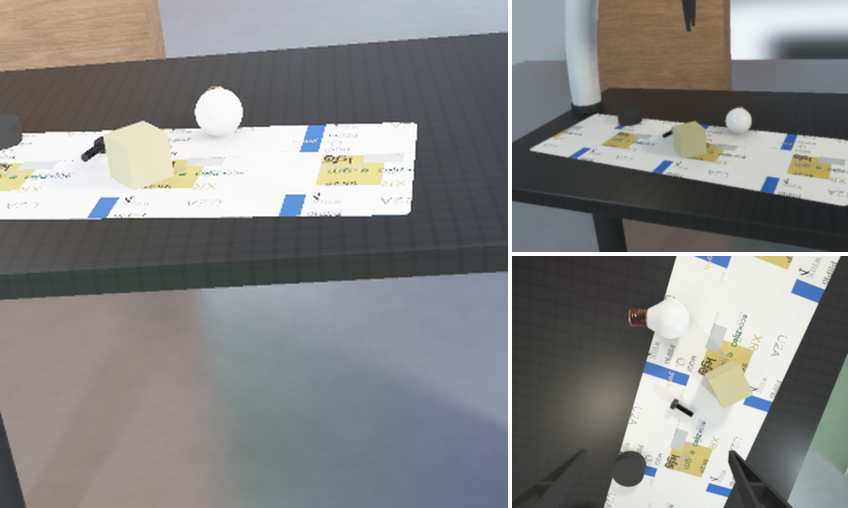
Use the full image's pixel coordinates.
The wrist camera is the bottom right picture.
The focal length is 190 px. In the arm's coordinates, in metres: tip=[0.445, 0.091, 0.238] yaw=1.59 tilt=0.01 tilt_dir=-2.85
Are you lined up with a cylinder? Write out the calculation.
Cylinder: pixel (629, 468)
Spot straight below the gripper: (671, 375)
Offset right in the picture ~ -0.074 m
Offset up in the picture ~ -0.164 m
Picture right, in the arm's axes = (cos(yaw), sin(yaw)) = (cos(1.59), sin(1.59)) = (-0.019, 1.000)
Picture up, in the arm's axes = (-sin(yaw), cos(yaw)) = (-1.000, -0.019)
Move = offset right * picture right + offset up * picture up = -0.074 * (-0.019, 1.000) + (-0.164) * (-1.000, -0.019) = (0.165, -0.071) m
Goal = tip + move = (0.445, 0.091) + (0.165, -0.071) = (0.610, 0.020) m
Distance to move = sqrt(0.165**2 + (-0.071)**2) = 0.180 m
Lined up (within 0.02 m)? 0.180 >= 0.02, so no
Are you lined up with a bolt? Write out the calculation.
Bolt: pixel (681, 408)
Spot straight below the gripper: (671, 375)
Offset right in the picture ~ 0.016 m
Offset up in the picture ~ -0.052 m
Picture right, in the arm's axes = (cos(yaw), sin(yaw)) = (cos(1.59), sin(1.59)) = (-0.019, 1.000)
Picture up, in the arm's axes = (-sin(yaw), cos(yaw)) = (-1.000, -0.019)
Move = offset right * picture right + offset up * picture up = 0.016 * (-0.019, 1.000) + (-0.052) * (-1.000, -0.019) = (0.052, 0.017) m
Goal = tip + move = (0.445, 0.091) + (0.052, 0.017) = (0.497, 0.108) m
Distance to move = sqrt(0.052**2 + 0.017**2) = 0.055 m
Lined up (within 0.02 m)? 0.055 >= 0.02, so no
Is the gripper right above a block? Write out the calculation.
Block: pixel (728, 384)
Spot straight below the gripper: (671, 375)
Offset right in the picture ~ 0.085 m
Offset up in the picture ~ -0.002 m
Picture right, in the arm's axes = (cos(yaw), sin(yaw)) = (cos(1.59), sin(1.59)) = (-0.019, 1.000)
Picture up, in the arm's axes = (-sin(yaw), cos(yaw)) = (-1.000, -0.019)
Move = offset right * picture right + offset up * picture up = 0.085 * (-0.019, 1.000) + (-0.002) * (-1.000, -0.019) = (0.000, 0.085) m
Goal = tip + move = (0.445, 0.091) + (0.000, 0.085) = (0.445, 0.176) m
Distance to move = sqrt(0.000**2 + 0.085**2) = 0.085 m
Lined up (within 0.02 m)? 0.085 >= 0.02, so no
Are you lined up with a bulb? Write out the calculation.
Bulb: pixel (662, 318)
Spot straight below the gripper: (671, 375)
Offset right in the picture ~ -0.010 m
Offset up in the picture ~ 0.088 m
Picture right, in the arm's axes = (cos(yaw), sin(yaw)) = (cos(1.59), sin(1.59)) = (-0.019, 1.000)
Picture up, in the arm's axes = (-sin(yaw), cos(yaw)) = (-1.000, -0.019)
Move = offset right * picture right + offset up * picture up = -0.010 * (-0.019, 1.000) + 0.088 * (-1.000, -0.019) = (-0.088, -0.012) m
Goal = tip + move = (0.445, 0.091) + (-0.088, -0.012) = (0.357, 0.079) m
Distance to move = sqrt((-0.088)**2 + (-0.012)**2) = 0.089 m
Lined up (within 0.02 m)? 0.089 >= 0.02, so no
